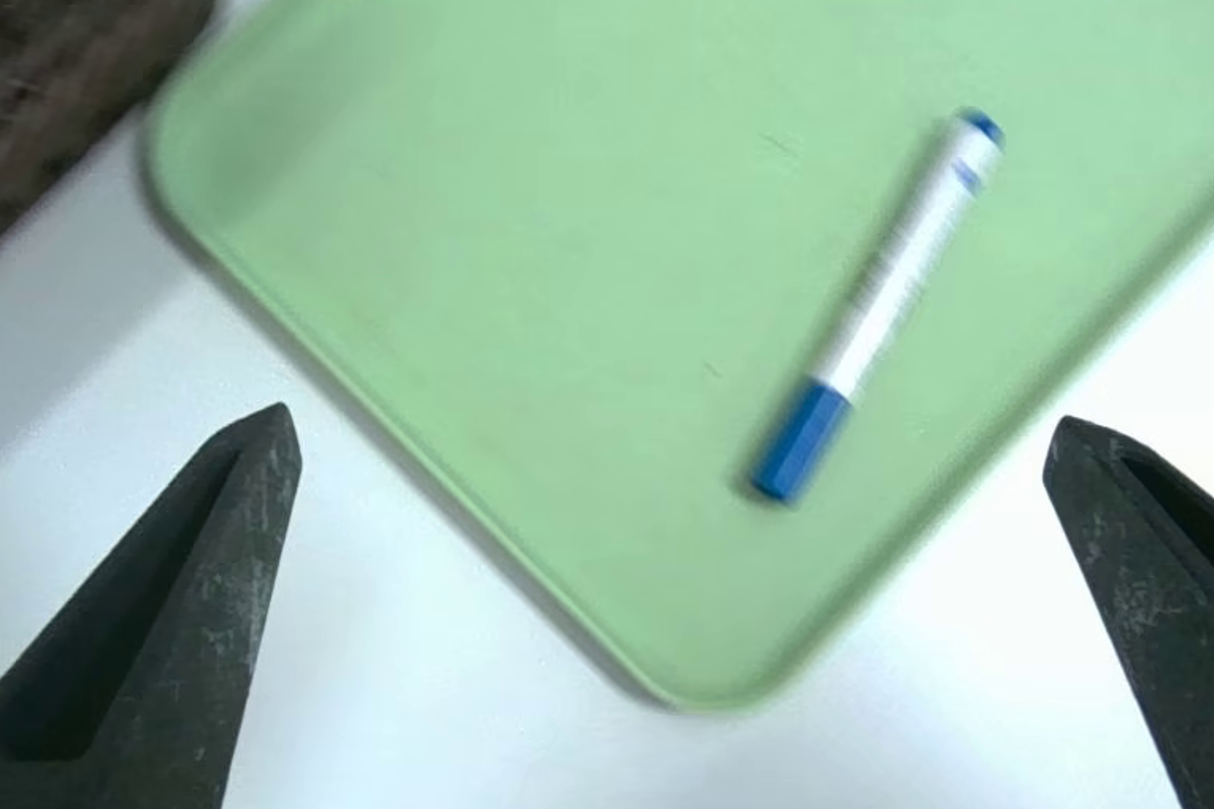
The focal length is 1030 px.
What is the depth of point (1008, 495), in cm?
34.6
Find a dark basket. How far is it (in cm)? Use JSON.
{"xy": [32, 3], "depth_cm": 31.5}
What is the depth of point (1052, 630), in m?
0.345
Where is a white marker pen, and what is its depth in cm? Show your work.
Location: (970, 151)
Opposite edges: (771, 498), (988, 118)
Span in the image = √((988 - 771)² + (498 - 118)²) = 438 px
Actual span ≈ 14.7 cm
Distance from the camera = focal length × actual span / span in the image = 1030 × 14.7 / 438 = 34.6 cm
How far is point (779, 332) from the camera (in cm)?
34.1
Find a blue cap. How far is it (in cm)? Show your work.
Location: (779, 479)
Opposite edges: (769, 497), (830, 388)
Span in the image = √((830 - 769)² + (497 - 388)²) = 125 px
Actual span ≈ 4.0 cm
Distance from the camera = focal length × actual span / span in the image = 1030 × 4.0 / 125 = 33.0 cm
